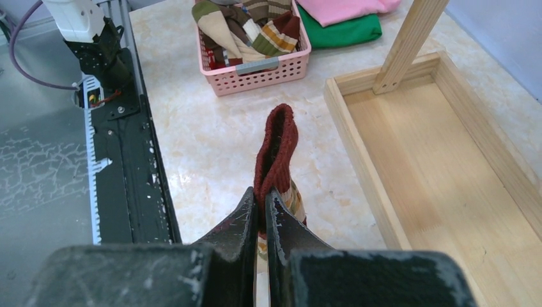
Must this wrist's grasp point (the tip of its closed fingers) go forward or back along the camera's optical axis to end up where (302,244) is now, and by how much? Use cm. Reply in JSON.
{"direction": "back", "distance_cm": 7.3}

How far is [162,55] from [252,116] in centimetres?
28.5

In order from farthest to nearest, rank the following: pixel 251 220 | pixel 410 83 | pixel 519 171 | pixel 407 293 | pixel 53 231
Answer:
pixel 410 83
pixel 53 231
pixel 519 171
pixel 251 220
pixel 407 293

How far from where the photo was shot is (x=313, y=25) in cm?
60.8

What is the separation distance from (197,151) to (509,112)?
59.3 centimetres

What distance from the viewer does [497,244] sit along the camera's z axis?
16.26 inches

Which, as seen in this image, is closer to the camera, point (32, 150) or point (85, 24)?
point (85, 24)

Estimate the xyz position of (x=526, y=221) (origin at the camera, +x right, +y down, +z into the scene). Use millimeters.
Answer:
(396, 102, 423)

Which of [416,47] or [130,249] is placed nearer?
[130,249]

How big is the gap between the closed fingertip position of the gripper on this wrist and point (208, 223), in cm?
34.8

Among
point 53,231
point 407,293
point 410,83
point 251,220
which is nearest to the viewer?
point 407,293

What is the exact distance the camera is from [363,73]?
51.4 cm

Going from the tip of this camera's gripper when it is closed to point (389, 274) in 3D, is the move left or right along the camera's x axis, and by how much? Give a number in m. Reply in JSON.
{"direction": "right", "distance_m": 0.018}

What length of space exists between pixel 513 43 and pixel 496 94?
0.367 ft

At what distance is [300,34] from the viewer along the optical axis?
0.550 metres

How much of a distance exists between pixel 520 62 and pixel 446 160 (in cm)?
28.0

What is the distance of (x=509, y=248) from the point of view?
16.13 inches

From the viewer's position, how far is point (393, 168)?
0.479 m

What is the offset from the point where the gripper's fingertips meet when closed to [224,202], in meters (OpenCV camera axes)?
(-0.078, 0.061, 0.333)

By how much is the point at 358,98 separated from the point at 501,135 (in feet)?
0.780

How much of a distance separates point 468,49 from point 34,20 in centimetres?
107.1

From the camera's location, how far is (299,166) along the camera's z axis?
0.500 meters

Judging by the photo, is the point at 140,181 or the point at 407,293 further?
the point at 140,181

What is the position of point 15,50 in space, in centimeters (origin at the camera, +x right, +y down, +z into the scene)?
(-64.5, -26.5, 69.1)

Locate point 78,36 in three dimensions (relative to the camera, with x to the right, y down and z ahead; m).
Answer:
(-0.327, -0.202, 0.463)

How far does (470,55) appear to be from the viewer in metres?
0.577

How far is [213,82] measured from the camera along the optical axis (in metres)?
0.530
